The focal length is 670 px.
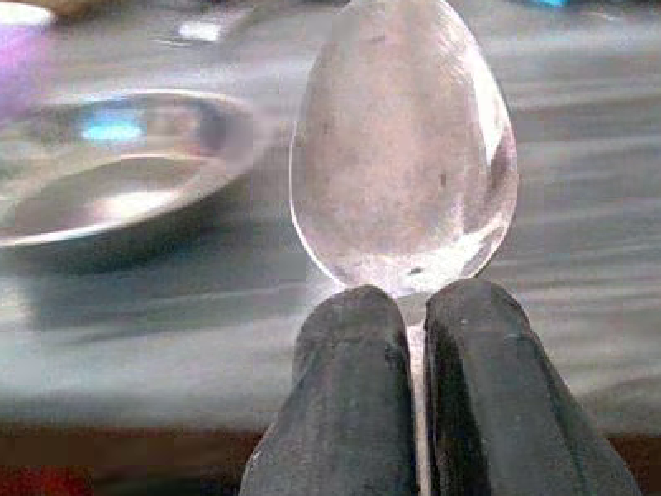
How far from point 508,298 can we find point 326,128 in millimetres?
52

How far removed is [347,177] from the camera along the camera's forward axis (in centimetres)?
12.9

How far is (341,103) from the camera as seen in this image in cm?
13.0

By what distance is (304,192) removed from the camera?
13.2 cm

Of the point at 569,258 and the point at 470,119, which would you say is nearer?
the point at 470,119

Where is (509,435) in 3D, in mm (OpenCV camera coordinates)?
(17, 18, 62)

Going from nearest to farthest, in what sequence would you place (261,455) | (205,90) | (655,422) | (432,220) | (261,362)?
(261,455) → (432,220) → (655,422) → (261,362) → (205,90)

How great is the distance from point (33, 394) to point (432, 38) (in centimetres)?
16.5

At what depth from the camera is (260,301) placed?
0.755 ft

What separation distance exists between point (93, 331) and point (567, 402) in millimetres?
192

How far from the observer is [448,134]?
0.127 meters

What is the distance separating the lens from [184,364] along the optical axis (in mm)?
211

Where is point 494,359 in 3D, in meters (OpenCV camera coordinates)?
(0.018, 0.012, 0.072)

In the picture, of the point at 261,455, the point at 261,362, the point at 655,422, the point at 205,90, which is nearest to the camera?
the point at 261,455

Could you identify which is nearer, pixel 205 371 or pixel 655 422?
pixel 655 422

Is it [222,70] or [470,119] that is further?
[222,70]

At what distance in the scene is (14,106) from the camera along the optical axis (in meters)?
0.316

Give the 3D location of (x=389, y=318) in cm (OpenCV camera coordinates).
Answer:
(0.8, 0.9, 8.6)

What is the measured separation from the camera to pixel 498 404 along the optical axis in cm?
6.6

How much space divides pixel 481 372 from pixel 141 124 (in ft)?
0.918

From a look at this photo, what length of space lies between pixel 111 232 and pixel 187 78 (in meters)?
0.228

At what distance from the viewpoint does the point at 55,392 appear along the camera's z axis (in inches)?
8.33

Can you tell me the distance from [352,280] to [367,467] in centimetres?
7.0
